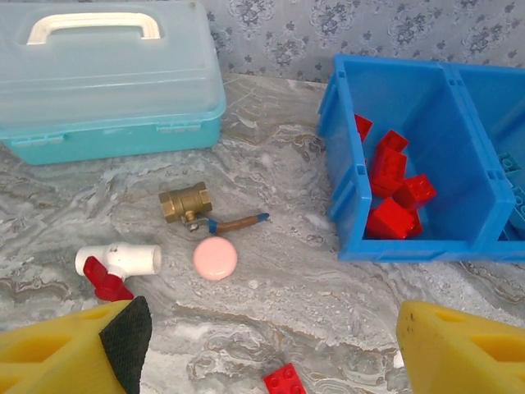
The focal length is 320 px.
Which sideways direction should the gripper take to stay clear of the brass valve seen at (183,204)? Right
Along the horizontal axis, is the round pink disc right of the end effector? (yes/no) No
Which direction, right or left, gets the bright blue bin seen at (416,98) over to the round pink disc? Left
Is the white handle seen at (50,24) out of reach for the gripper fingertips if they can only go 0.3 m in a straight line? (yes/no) Yes
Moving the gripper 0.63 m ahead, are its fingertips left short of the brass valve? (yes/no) No
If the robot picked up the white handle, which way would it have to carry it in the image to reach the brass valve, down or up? Down
